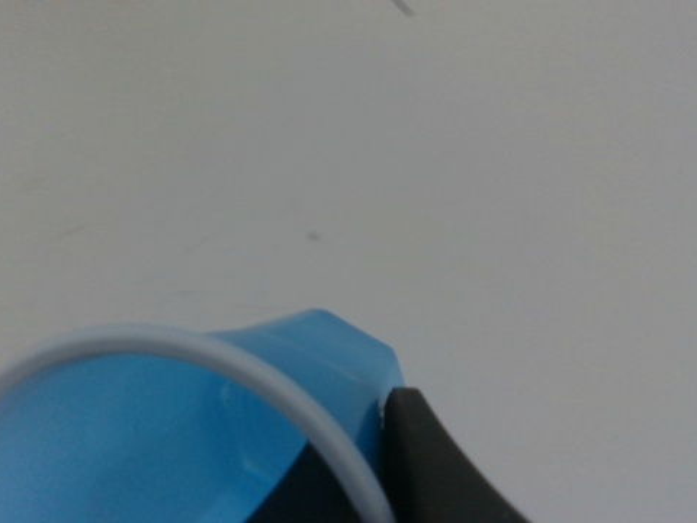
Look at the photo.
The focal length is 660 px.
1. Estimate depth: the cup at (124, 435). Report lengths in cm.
16.0 centimetres
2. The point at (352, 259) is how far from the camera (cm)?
30.8 centimetres
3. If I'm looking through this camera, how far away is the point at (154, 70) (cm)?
33.4 centimetres
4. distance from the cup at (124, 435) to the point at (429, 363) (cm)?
16.4 centimetres
